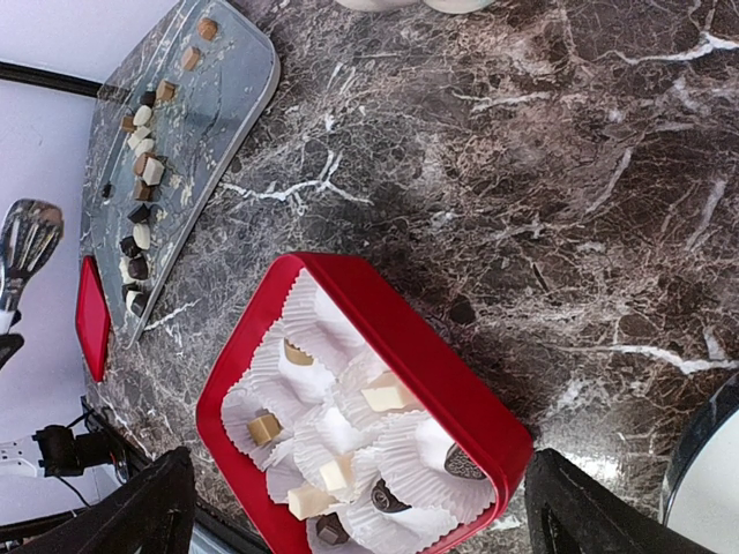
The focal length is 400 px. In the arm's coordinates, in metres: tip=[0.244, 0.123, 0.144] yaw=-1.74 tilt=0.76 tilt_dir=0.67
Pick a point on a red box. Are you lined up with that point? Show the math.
Red box: at (455, 397)
Spot straight below the gripper: (504, 377)
Error right in the image ≈ -0.015 m
Error up in the image ≈ -0.004 m
Image right, in the arm's axes = (cos(yaw), sin(yaw)) = (cos(-1.74), sin(-1.74)) = (-0.168, -0.986)
Image up, in the arm's axes = (-sin(yaw), cos(yaw)) = (0.986, -0.168)
Move = error right × image right + error up × image up = -0.015 × (-0.168, -0.986) + (-0.004) × (0.986, -0.168) = (-0.001, 0.015) m
New position = tip + move = (0.244, 0.123) + (-0.001, 0.015) = (0.243, 0.138) m
Length of the move = √((-0.001)² + 0.015²) = 0.015 m
Lined up (within 0.02 m)? 0.015 < 0.02, so yes
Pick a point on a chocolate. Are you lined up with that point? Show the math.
Chocolate: at (386, 502)
Spot straight below the gripper: (504, 377)
Error right in the image ≈ -0.065 m
Error up in the image ≈ -0.087 m
Image right, in the arm's axes = (cos(yaw), sin(yaw)) = (cos(-1.74), sin(-1.74)) = (-0.168, -0.986)
Image up, in the arm's axes = (-sin(yaw), cos(yaw)) = (0.986, -0.168)
Move = error right × image right + error up × image up = -0.065 × (-0.168, -0.986) + (-0.087) × (0.986, -0.168) = (-0.075, 0.079) m
New position = tip + move = (0.244, 0.123) + (-0.075, 0.079) = (0.169, 0.202) m
Length of the move = √((-0.075)² + 0.079²) = 0.109 m
Lined up (within 0.02 m)? 0.109 ≥ 0.02, so no
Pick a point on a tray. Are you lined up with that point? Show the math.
Tray: at (201, 127)
Spot straight below the gripper: (504, 377)
Error right in the image ≈ -0.300 m
Error up in the image ≈ 0.223 m
Image right, in the arm's axes = (cos(yaw), sin(yaw)) = (cos(-1.74), sin(-1.74)) = (-0.168, -0.986)
Image up, in the arm's axes = (-sin(yaw), cos(yaw)) = (0.986, -0.168)
Move = error right × image right + error up × image up = -0.300 × (-0.168, -0.986) + 0.223 × (0.986, -0.168) = (0.270, 0.258) m
New position = tip + move = (0.244, 0.123) + (0.270, 0.258) = (0.514, 0.381) m
Length of the move = √(0.270² + 0.258²) = 0.373 m
Lined up (within 0.02 m)? 0.373 ≥ 0.02, so no
